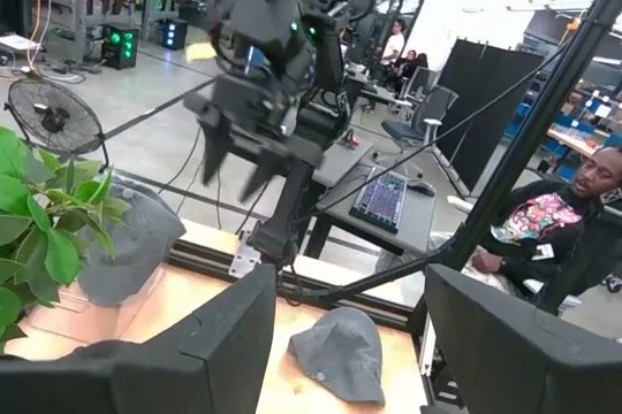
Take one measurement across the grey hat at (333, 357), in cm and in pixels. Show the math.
Actual size ≈ 16.4 cm
Edge pixels: (298, 359), (382, 355)
Apparent size = √((382 − 298)² + (359 − 355)²) = 84 px
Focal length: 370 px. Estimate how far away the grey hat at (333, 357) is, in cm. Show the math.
Distance from the camera = focal length × actual size ÷ apparent size = 370 × 16.4 ÷ 84 = 72.2 cm
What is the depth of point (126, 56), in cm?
442.6
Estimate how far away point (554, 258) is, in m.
1.470
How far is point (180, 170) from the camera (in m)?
2.872
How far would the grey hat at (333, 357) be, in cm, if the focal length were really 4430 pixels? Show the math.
Distance from the camera = focal length × actual size ÷ apparent size = 4430 × 16.4 ÷ 84 = 864.9 cm
